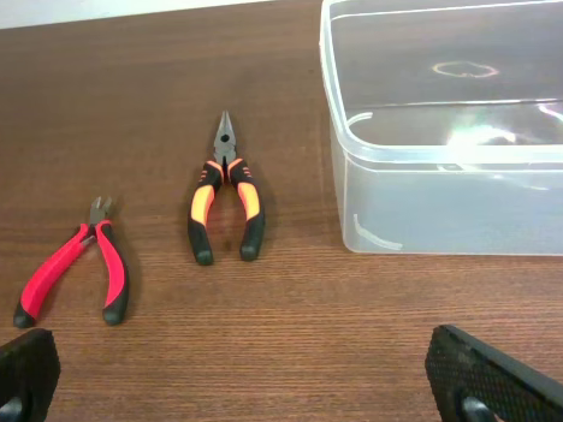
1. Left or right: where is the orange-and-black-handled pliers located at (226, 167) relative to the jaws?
Left.
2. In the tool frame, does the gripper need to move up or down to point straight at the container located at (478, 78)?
Up.
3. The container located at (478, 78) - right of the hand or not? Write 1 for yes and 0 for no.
1
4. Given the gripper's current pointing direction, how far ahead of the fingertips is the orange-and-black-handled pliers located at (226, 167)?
22.5 centimeters.
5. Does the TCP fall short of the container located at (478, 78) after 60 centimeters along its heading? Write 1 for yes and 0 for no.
0
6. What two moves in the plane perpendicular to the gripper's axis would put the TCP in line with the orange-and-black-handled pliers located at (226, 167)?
Left 1.5 centimeters, down 3.5 centimeters.
